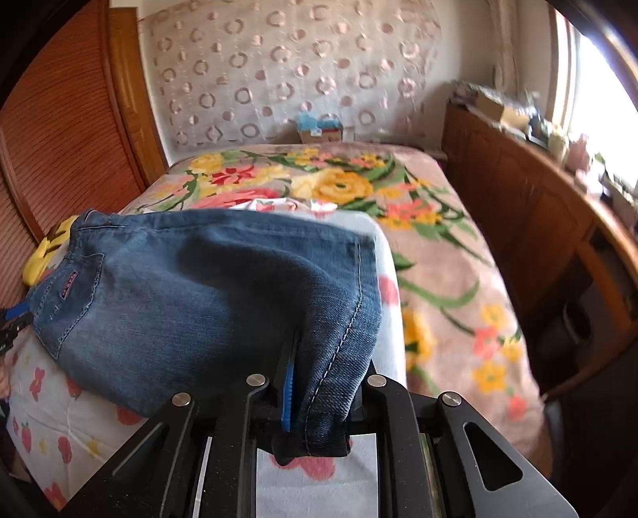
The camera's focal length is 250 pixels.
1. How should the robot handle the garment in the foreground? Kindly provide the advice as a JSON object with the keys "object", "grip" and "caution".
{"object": "folded denim garment", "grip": "Pinch several layers of the fabric firmly at a folded edge.", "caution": "Lift slowly so that the folds remain in place and the bedding beneath is not caught."}
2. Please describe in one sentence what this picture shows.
A dark gripper in the foreground is positioned at a folded pair of blue denim bottoms lying on a bed with floral coverings, with wooden cabinets along the right side of the room.
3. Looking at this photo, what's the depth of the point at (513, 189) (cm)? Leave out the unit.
88.3
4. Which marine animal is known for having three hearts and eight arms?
The octopus.
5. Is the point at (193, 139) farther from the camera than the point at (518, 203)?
yep
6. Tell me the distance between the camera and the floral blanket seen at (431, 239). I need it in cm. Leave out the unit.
63.4
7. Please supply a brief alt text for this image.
Folded blue denim on a flower-patterned bed, seen from behind a dark gripper.
